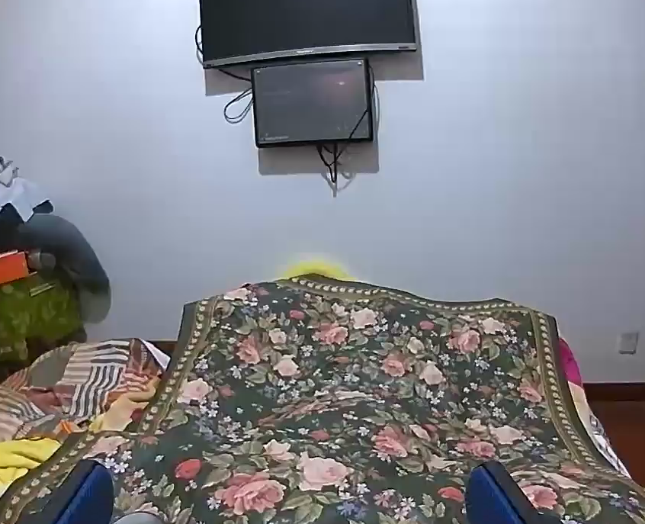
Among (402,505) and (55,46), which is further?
(55,46)

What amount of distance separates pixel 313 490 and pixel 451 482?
5.07 inches

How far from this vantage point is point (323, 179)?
1564 millimetres

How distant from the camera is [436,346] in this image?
31.48 inches

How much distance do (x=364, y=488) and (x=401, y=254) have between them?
1.24 meters

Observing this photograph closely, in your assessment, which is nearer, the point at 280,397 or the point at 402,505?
the point at 402,505

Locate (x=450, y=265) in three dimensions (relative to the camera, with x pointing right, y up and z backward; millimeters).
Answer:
(434, -2, -1563)

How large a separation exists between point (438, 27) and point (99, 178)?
4.368ft

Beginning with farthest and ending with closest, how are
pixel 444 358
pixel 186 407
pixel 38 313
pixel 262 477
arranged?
pixel 38 313 → pixel 444 358 → pixel 186 407 → pixel 262 477

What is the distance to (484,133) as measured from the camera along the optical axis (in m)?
1.46

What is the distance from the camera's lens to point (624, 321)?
1.51 metres

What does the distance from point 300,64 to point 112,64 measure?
0.74 metres

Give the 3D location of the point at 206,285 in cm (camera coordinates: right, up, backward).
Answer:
(-42.5, -8.2, -169.5)

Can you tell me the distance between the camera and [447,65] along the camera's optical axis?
142.9 cm

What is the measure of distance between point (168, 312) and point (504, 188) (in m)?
1.30

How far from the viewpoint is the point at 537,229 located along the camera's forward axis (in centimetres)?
149.3

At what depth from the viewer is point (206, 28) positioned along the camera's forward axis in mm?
1449

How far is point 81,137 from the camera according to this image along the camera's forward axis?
163.1 cm

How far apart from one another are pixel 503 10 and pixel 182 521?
166.6 centimetres

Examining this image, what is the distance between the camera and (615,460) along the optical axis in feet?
2.06

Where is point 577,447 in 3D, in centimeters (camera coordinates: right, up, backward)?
(38.0, -25.1, -57.8)

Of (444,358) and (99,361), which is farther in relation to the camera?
(99,361)

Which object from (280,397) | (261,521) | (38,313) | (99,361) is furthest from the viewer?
(38,313)
